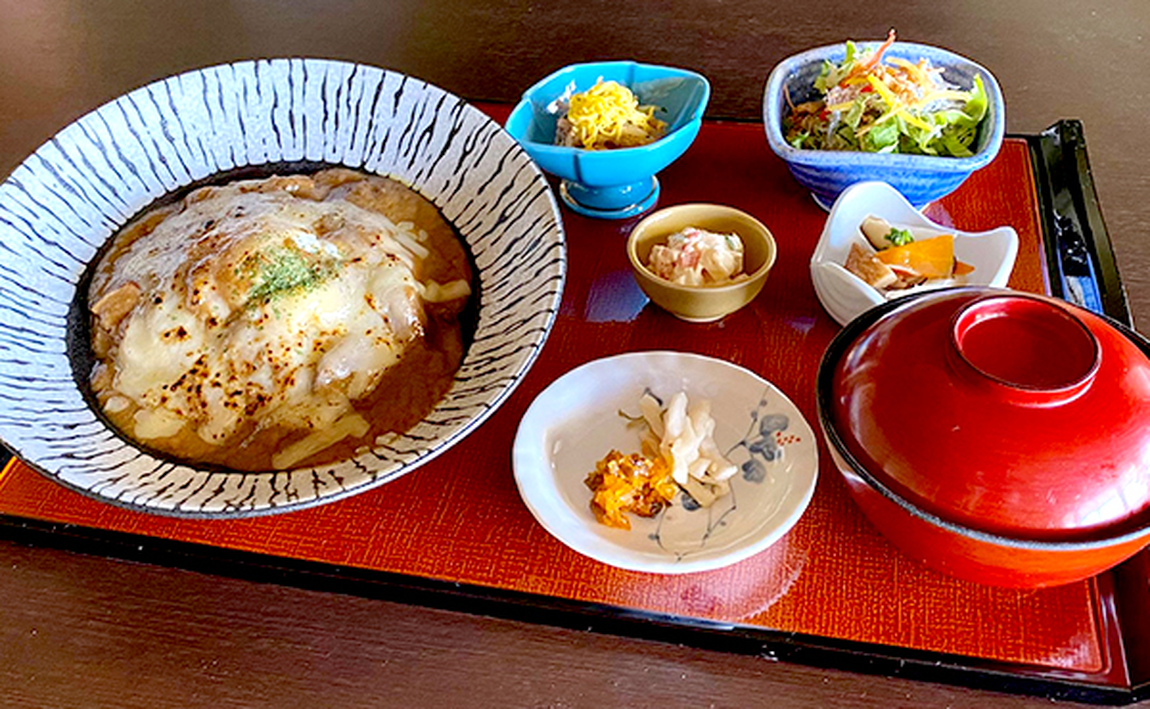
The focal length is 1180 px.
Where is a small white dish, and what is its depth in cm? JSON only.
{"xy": [604, 430], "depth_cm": 50.4}
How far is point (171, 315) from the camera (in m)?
0.523
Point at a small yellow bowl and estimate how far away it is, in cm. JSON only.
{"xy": [702, 294], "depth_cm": 53.1}
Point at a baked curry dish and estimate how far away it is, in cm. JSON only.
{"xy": [280, 319], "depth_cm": 51.4}
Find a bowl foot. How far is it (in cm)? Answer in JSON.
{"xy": [610, 198], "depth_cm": 60.5}
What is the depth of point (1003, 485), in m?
0.403
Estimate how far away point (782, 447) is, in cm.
48.6
